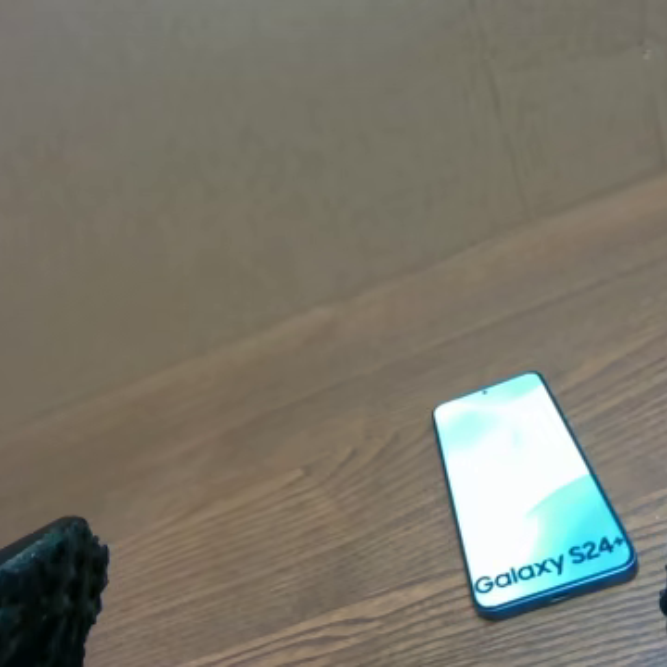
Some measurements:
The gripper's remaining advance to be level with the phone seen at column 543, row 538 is 0.142 meters.
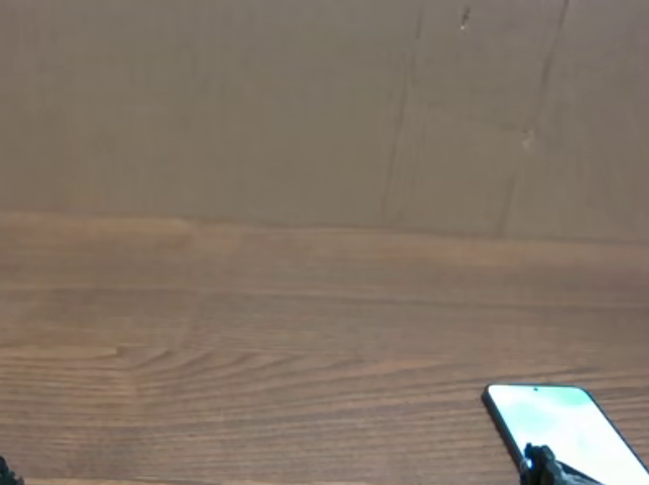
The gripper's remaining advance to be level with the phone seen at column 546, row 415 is 0.212 meters.
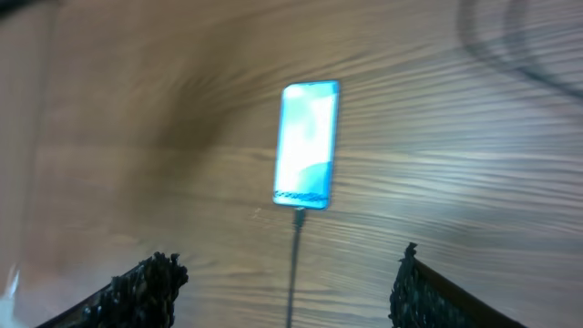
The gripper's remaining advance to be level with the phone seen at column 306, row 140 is 0.280 meters.
